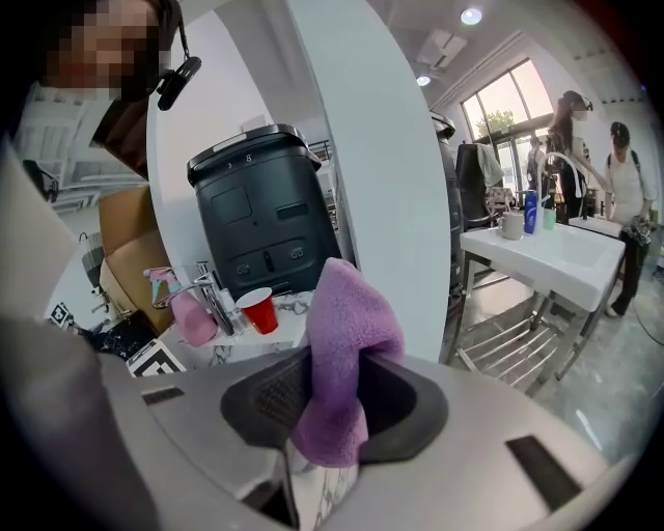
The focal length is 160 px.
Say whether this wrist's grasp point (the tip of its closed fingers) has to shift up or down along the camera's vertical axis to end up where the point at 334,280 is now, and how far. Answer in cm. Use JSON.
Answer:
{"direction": "up", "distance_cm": 4.6}

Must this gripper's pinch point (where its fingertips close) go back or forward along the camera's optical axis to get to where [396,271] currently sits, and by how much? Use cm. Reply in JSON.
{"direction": "forward", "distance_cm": 20.9}

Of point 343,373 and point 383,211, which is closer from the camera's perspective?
point 343,373

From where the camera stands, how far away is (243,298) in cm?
28.9

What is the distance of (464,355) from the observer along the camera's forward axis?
57.5 cm

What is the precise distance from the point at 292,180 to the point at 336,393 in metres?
0.617

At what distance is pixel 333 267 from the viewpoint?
4.09 inches

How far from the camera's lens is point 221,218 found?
509 millimetres

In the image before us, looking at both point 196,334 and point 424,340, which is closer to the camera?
point 196,334

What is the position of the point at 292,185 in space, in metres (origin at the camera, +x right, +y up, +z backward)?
(-0.157, 0.311, -0.525)

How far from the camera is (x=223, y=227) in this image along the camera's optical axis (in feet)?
1.706

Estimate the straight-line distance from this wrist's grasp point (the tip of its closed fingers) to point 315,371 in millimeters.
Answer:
21

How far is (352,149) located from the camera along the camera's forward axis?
0.784ft

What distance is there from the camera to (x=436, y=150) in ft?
0.752

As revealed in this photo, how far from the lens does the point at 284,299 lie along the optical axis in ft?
1.079

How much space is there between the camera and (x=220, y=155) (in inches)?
16.00

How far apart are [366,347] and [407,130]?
0.354m

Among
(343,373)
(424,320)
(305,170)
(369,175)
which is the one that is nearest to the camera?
(343,373)

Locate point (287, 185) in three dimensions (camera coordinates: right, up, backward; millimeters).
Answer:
(-172, 309, -520)

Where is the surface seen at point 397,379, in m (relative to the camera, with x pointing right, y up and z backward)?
(0.030, -0.052, -0.063)

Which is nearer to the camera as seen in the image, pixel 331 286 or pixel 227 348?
pixel 331 286

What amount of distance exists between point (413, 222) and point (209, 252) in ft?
3.127

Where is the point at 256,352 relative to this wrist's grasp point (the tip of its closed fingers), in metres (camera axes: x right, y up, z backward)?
(-0.145, -0.109, -0.161)

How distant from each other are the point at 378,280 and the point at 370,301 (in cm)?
23.6

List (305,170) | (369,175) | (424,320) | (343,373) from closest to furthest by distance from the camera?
(343,373) < (369,175) < (424,320) < (305,170)

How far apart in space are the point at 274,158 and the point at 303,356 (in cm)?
63.8
